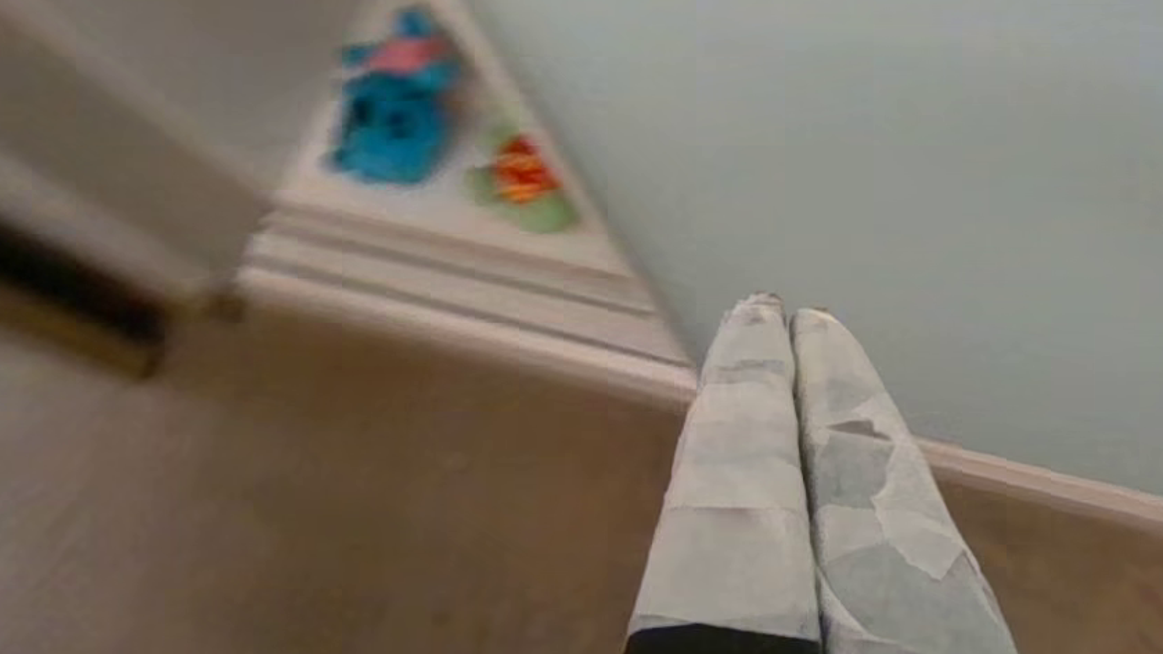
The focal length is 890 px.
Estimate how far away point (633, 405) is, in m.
0.975
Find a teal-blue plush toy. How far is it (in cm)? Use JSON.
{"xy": [392, 144], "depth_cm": 93.3}
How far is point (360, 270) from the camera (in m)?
0.995
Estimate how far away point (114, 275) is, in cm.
104.8
